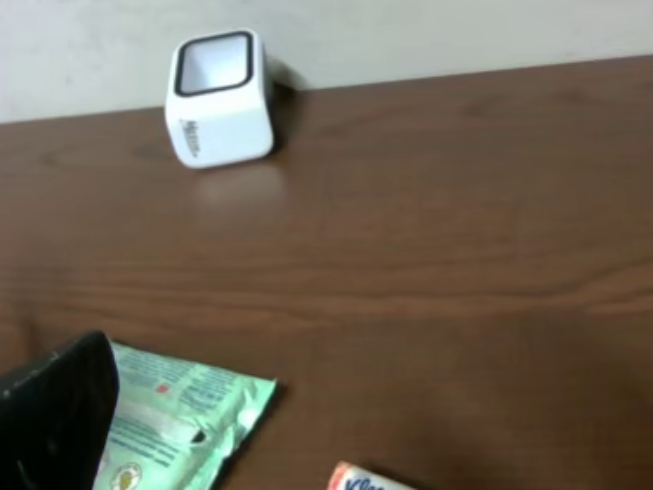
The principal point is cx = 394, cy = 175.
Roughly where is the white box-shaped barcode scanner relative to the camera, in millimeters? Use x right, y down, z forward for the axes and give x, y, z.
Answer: (-149, -59, 473)
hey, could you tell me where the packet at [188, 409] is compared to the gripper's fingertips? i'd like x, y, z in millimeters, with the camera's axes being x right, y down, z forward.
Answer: (-95, 73, 164)
